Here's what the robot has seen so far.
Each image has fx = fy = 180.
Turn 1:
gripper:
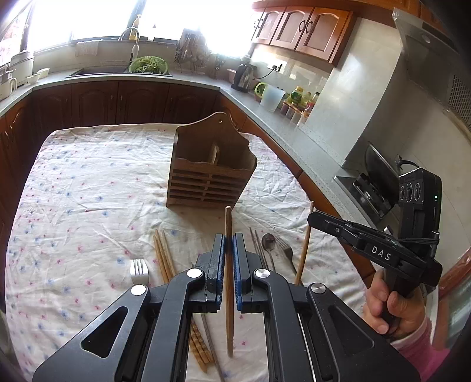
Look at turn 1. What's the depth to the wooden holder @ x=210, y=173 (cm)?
Approximately 31.1 centimetres.

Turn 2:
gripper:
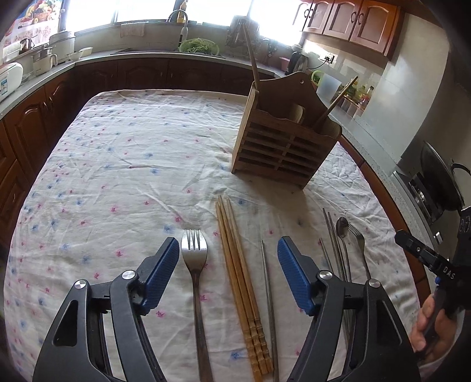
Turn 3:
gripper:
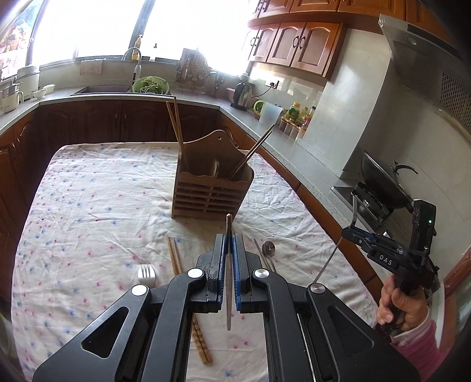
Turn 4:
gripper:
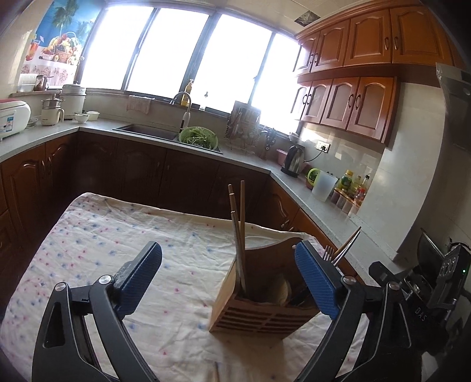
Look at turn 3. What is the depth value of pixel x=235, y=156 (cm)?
Approximately 38.2 centimetres.

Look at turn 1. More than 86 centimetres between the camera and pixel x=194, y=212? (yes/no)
No.

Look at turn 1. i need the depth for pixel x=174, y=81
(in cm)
Approximately 101.1 centimetres.

